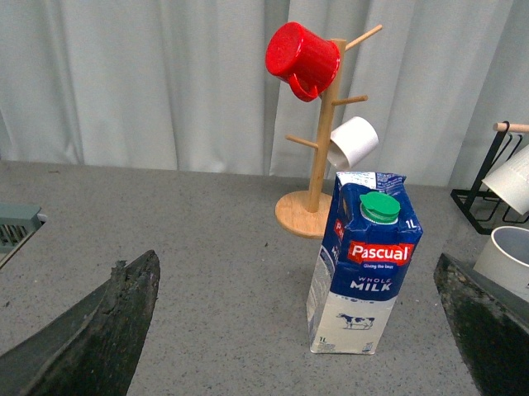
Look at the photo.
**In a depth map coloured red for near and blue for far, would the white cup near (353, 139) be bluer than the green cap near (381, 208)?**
yes

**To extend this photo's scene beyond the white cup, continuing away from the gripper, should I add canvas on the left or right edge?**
right

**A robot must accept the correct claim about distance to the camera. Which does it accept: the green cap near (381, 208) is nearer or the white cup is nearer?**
the green cap is nearer

